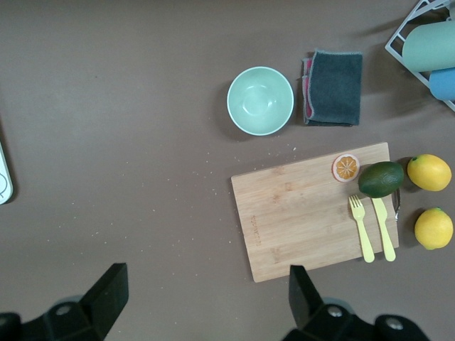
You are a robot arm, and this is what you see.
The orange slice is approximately 5.7 cm in width.
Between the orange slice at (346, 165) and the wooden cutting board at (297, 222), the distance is 15.3 cm.
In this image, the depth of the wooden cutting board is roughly 57.3 cm.
